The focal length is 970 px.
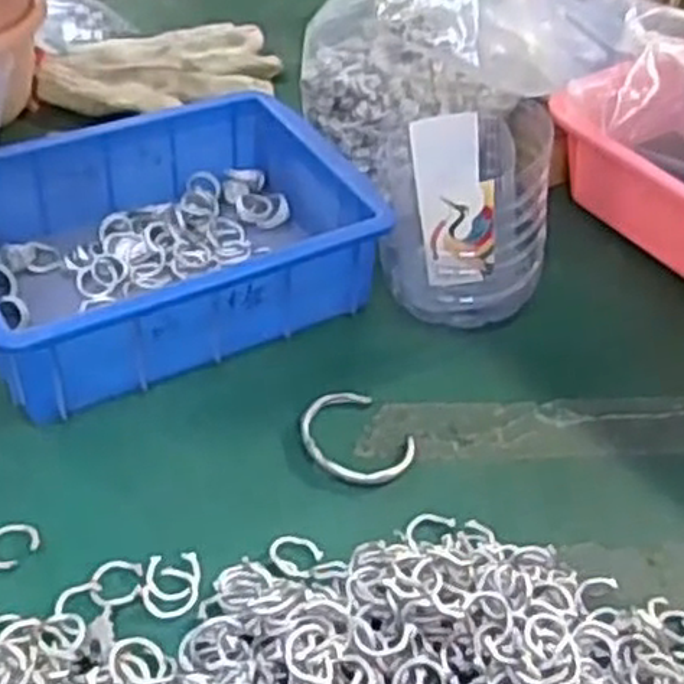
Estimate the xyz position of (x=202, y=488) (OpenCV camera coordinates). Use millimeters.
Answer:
(-73, 77, 512)

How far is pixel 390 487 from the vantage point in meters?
0.515

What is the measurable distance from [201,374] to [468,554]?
0.660 ft

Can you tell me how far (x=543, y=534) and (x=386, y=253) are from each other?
22.0 cm

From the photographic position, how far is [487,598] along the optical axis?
0.439 meters

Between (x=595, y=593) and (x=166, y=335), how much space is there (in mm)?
265

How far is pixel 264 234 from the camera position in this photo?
0.668 metres

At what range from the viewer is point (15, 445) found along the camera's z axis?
1.735 feet

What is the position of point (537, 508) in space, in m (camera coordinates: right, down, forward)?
(0.103, 0.088, 0.509)

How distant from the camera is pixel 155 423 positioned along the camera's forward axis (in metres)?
0.547

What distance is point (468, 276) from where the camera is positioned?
594 millimetres

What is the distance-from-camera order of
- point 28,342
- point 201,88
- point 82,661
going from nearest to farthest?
point 82,661 → point 28,342 → point 201,88

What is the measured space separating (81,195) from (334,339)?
0.642 feet

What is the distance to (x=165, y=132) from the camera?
25.66 inches

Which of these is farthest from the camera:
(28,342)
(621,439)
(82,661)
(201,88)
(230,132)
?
(201,88)

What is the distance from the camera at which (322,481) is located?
1.688 ft

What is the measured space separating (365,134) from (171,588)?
0.338 m

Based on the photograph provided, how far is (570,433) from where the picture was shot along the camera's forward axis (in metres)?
0.552

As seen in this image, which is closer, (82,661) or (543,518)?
(82,661)

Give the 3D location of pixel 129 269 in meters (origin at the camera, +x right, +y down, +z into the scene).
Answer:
(-0.135, -0.046, 0.621)

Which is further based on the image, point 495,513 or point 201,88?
point 201,88

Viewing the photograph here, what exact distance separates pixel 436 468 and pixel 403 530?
1.85 inches
